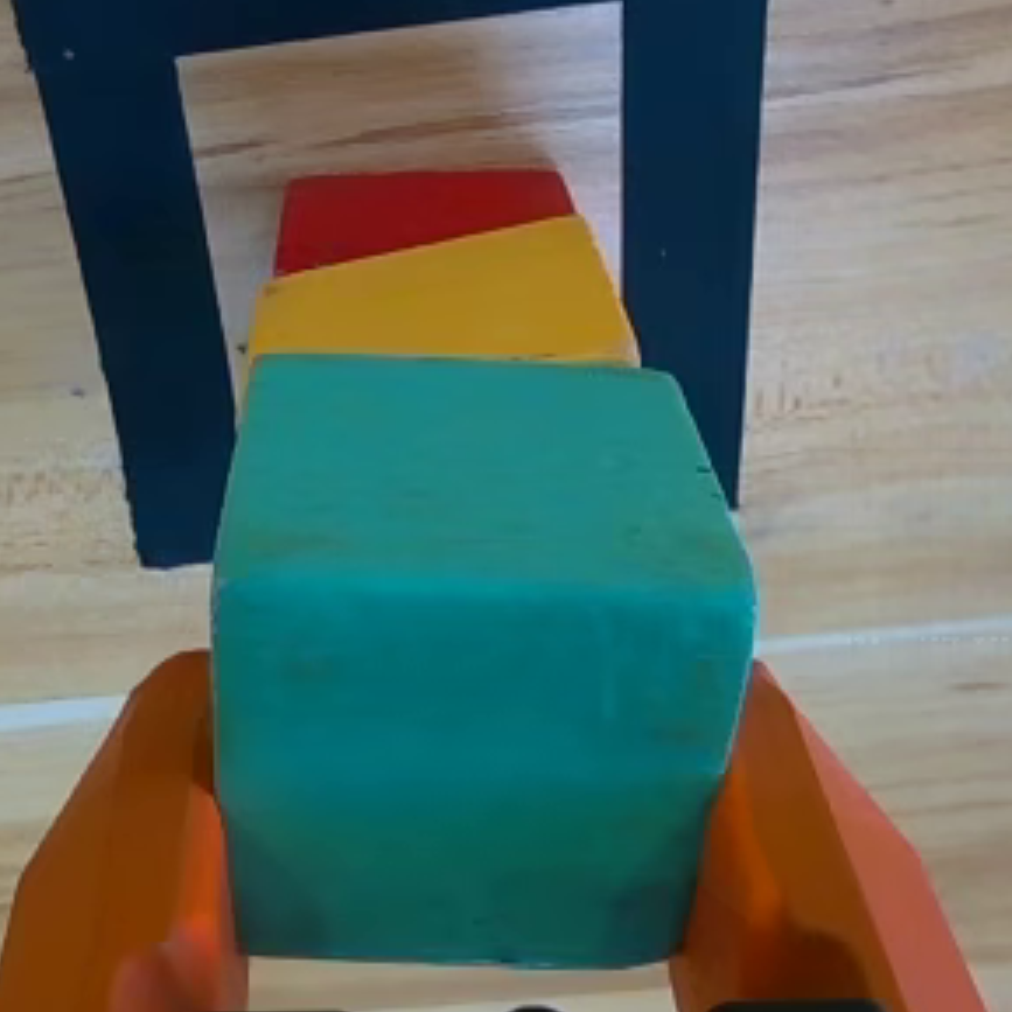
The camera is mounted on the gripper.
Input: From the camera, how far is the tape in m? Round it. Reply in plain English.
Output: Relative to the camera, the tape sits at a depth of 0.21 metres.
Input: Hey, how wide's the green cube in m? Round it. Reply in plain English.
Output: The true width of the green cube is 0.04 metres.
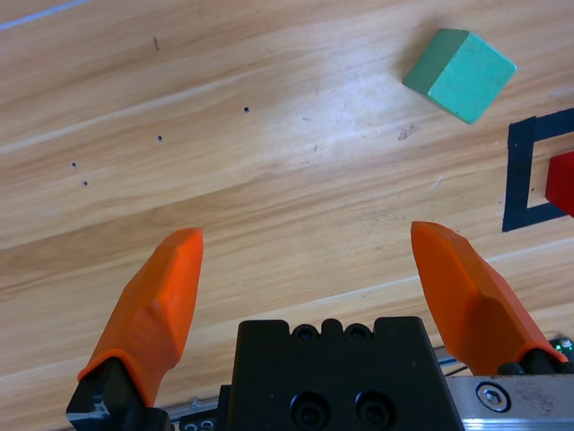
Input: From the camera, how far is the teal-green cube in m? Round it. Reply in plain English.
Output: Relative to the camera, the teal-green cube sits at a depth of 0.21 metres.
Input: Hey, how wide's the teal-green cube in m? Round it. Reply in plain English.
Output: The true width of the teal-green cube is 0.05 metres.
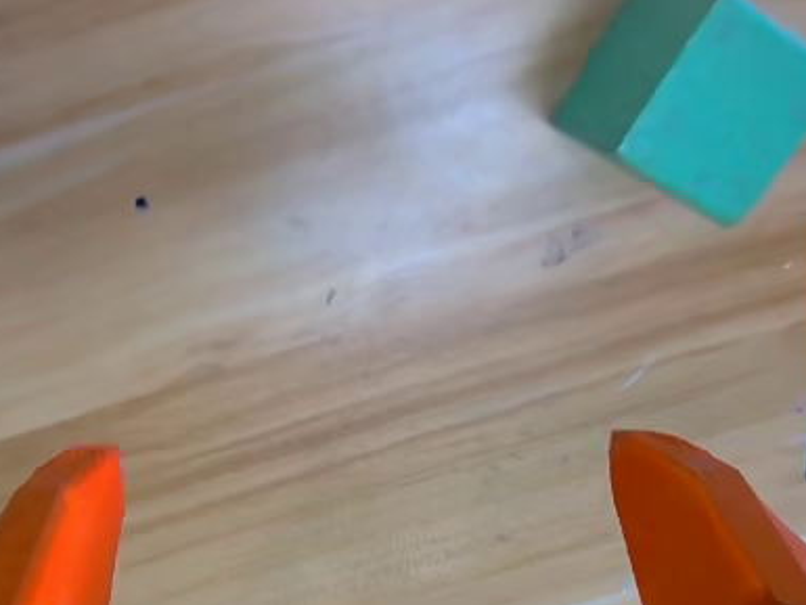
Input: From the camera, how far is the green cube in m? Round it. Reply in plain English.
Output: Relative to the camera, the green cube sits at a depth of 0.18 metres.
